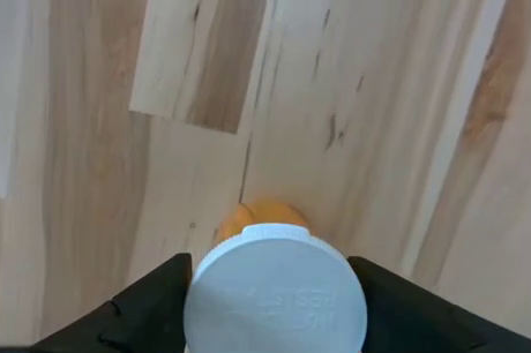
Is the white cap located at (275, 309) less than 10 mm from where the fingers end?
No.
